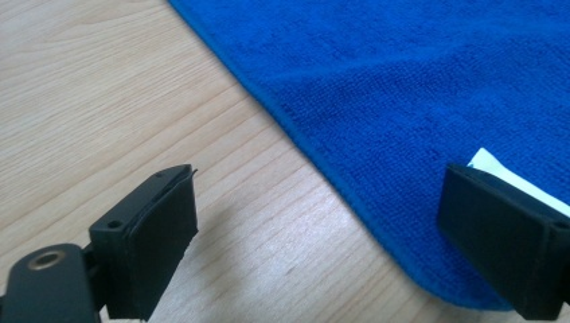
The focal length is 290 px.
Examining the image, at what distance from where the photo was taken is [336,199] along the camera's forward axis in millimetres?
110

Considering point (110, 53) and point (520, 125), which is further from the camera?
point (110, 53)

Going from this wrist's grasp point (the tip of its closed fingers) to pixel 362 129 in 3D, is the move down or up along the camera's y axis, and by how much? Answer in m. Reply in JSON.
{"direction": "up", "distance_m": 0.021}

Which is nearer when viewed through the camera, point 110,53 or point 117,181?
point 117,181

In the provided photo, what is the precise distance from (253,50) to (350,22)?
52 mm

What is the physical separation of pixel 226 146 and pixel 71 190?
67mm

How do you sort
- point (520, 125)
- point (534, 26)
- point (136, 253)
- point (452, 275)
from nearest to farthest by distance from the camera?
point (136, 253)
point (452, 275)
point (520, 125)
point (534, 26)

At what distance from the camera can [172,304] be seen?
98mm

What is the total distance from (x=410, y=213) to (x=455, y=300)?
0.097ft

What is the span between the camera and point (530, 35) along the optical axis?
13.6cm

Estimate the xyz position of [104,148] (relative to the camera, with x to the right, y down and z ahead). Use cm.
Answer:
(-8.1, -0.6, 12.9)

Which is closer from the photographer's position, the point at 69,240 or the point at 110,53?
the point at 69,240

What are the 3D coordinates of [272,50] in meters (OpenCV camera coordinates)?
(-0.007, -0.056, 0.146)

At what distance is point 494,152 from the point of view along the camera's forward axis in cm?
11.1

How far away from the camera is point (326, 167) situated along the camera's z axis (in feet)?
0.379

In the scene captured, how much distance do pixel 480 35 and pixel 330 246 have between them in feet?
0.407

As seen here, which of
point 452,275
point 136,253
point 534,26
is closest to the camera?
point 136,253

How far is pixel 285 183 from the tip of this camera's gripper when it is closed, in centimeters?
1.0

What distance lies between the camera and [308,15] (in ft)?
0.511

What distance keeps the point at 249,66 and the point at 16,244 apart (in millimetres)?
120

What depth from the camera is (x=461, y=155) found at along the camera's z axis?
0.112 meters

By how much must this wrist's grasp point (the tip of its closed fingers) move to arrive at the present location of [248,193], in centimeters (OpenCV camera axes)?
(-2.4, 0.5, 0.1)

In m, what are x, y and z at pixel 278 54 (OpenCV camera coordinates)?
(-0.003, -0.053, 0.145)

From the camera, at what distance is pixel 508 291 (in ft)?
0.217

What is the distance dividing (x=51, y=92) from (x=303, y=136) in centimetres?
13.2

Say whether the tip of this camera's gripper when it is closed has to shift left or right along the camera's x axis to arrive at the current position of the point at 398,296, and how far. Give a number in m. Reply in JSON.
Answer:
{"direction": "right", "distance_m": 0.027}

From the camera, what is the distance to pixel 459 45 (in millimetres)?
136
